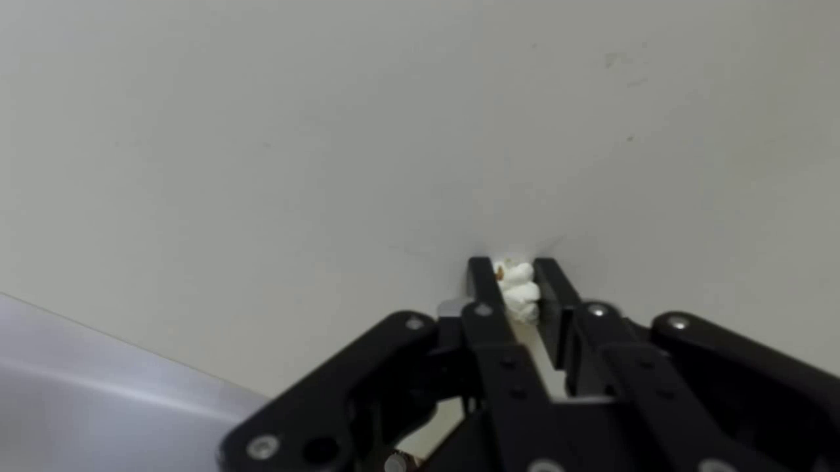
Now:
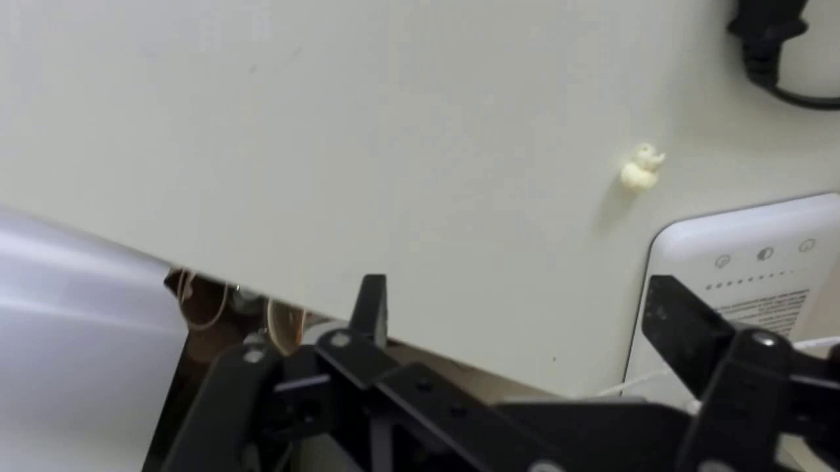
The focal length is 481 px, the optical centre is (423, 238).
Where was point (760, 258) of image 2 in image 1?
out of view
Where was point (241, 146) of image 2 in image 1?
hidden
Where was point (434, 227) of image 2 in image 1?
hidden
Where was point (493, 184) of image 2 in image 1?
hidden
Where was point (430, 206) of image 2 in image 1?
hidden
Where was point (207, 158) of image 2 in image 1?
hidden
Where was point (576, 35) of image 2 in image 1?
out of view
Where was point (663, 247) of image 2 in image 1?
out of view
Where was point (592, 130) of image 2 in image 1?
out of view
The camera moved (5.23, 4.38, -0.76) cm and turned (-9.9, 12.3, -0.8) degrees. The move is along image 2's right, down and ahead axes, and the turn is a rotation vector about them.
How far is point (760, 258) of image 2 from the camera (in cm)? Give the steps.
Match in image 1: out of view, so can't triangulate
Depth by eye ~ 26.4 cm
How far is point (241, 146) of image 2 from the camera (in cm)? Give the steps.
Match in image 1: hidden, so can't triangulate
Depth by eye ~ 19.5 cm
